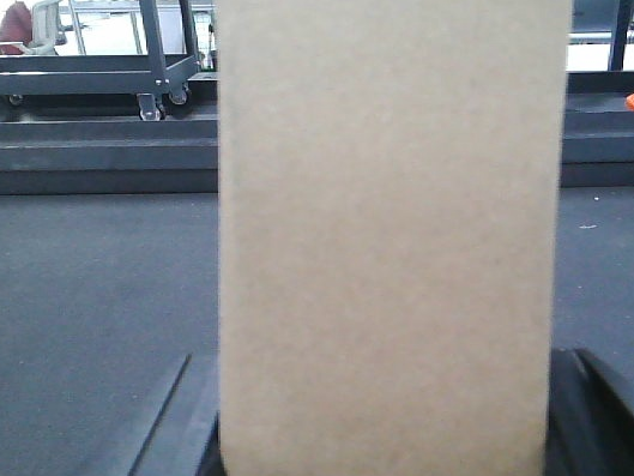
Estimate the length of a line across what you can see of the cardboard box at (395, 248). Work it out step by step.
Physical size: about 4.8 cm
Endpoints: (219, 248), (554, 248)
Size in the image = 554 - 219 = 335 px
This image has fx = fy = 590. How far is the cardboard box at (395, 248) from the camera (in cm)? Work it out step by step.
Depth = focal length * physical size / size in the image = 590 * 4.8 / 335 = 8.5 cm
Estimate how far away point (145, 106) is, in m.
1.627
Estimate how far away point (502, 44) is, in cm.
8.2
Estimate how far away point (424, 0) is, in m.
0.081
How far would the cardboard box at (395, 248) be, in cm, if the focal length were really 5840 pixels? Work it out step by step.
Depth = focal length * physical size / size in the image = 5840 * 4.8 / 335 = 83.7 cm
